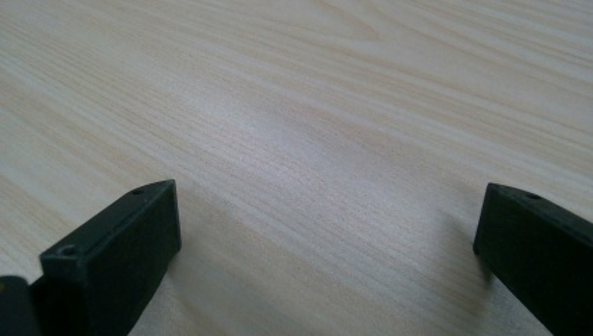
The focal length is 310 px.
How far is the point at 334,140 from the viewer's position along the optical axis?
11.7 centimetres

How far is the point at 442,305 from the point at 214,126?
100mm

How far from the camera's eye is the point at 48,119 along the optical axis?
0.12 meters

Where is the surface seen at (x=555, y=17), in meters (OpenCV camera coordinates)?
(0.127, -0.073, 0.148)

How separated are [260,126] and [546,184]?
4.24 inches

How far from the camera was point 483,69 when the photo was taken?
13.4cm

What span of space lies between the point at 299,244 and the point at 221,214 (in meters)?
0.03

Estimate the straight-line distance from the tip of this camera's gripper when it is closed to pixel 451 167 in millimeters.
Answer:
49

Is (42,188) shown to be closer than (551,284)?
No

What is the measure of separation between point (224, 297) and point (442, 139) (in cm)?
9.7

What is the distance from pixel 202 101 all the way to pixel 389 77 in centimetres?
8.0

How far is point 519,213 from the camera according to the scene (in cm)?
6.7

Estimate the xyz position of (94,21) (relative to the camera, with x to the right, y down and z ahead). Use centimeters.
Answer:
(-9.8, -7.1, 14.7)

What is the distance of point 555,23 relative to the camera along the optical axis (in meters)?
0.15

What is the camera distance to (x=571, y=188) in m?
0.11

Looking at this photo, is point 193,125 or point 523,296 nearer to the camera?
point 523,296

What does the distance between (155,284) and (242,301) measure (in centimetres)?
2.9

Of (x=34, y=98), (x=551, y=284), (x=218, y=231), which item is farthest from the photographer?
(x=34, y=98)

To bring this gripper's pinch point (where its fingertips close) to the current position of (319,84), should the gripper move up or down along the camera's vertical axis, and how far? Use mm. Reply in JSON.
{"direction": "up", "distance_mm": 42}

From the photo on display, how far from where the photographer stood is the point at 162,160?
11.3 centimetres

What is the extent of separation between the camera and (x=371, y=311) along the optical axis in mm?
91

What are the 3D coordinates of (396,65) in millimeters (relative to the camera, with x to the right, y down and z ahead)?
(45, -45, 134)

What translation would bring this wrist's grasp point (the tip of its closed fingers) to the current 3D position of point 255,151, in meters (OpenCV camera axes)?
(-0.024, -0.012, 0.003)

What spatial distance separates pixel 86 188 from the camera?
0.356 ft

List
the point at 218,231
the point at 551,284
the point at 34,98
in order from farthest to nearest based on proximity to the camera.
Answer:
the point at 34,98 > the point at 218,231 > the point at 551,284

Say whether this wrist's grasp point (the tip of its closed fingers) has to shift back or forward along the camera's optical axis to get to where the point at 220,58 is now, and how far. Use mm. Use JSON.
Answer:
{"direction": "forward", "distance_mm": 24}

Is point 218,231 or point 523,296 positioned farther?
point 218,231
